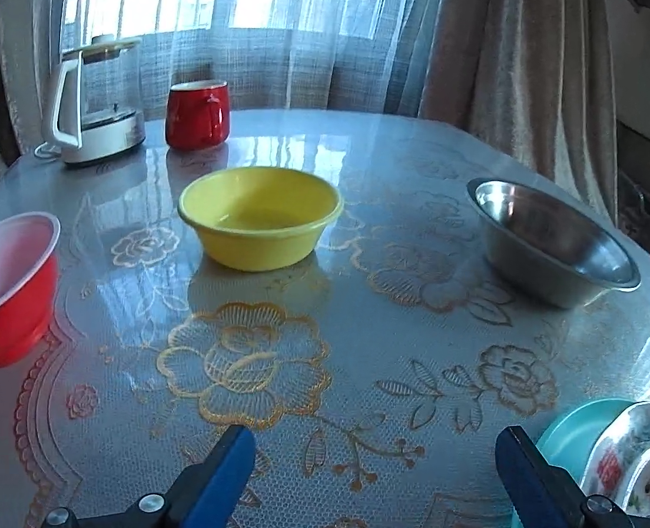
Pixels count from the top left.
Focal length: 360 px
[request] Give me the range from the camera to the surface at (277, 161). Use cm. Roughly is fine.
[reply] Around 42 centimetres
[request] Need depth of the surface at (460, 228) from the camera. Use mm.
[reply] Around 331 millimetres
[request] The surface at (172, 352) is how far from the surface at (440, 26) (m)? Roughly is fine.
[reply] Around 0.99 metres
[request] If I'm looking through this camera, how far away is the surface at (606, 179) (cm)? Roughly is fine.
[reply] Around 110 centimetres
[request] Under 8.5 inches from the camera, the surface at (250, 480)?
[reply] Yes
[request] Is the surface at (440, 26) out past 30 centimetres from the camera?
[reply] Yes
